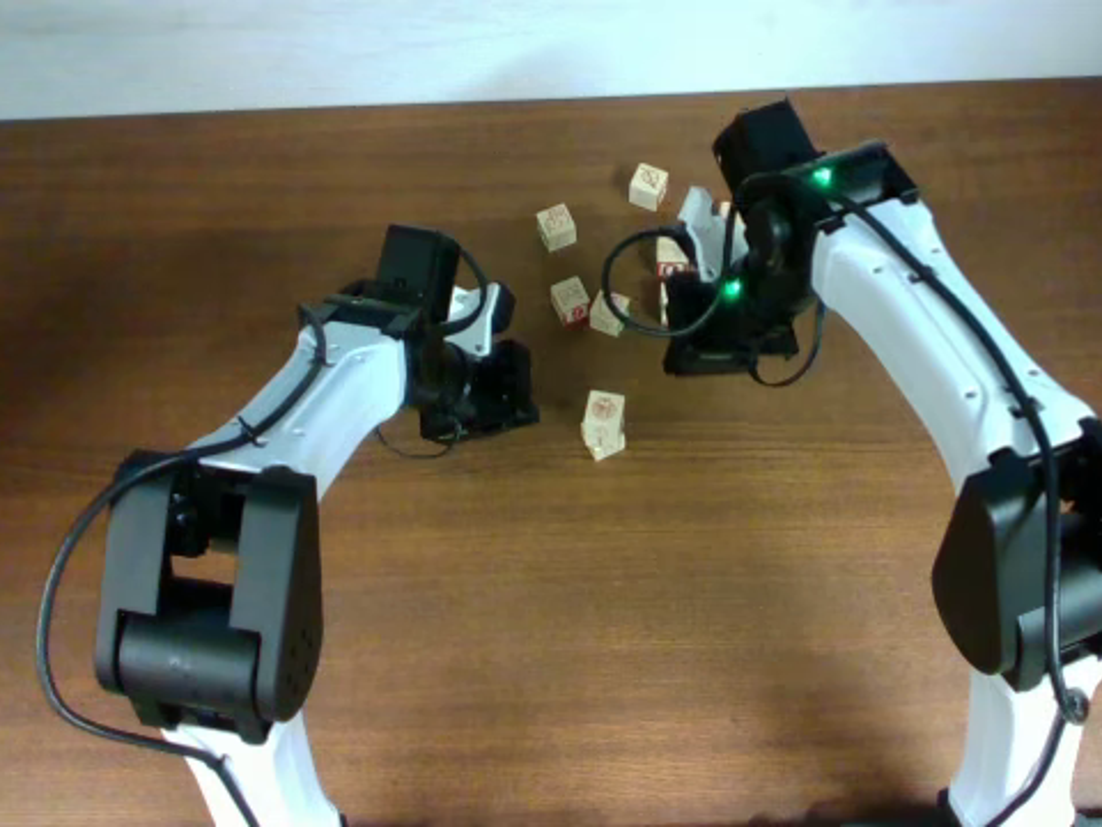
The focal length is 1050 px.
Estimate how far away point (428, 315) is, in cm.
71.7
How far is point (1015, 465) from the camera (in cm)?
48.5
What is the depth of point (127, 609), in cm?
49.5
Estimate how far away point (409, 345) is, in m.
0.681
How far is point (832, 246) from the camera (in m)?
0.589
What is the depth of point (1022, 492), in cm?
47.7
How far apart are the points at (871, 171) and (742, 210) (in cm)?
12.0
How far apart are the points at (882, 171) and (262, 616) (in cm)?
41.8
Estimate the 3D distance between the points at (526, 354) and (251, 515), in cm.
39.0
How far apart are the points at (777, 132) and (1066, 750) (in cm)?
41.5
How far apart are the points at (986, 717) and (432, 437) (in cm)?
46.7
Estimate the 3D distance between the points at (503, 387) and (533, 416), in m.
0.092
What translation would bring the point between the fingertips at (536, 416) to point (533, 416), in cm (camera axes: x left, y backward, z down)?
0.1, 1.3, 0.0
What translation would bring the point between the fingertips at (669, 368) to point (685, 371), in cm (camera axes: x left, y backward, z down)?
-1.0, 4.0, 0.3
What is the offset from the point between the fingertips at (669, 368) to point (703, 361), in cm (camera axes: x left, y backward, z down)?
-1.9, 9.3, -0.1
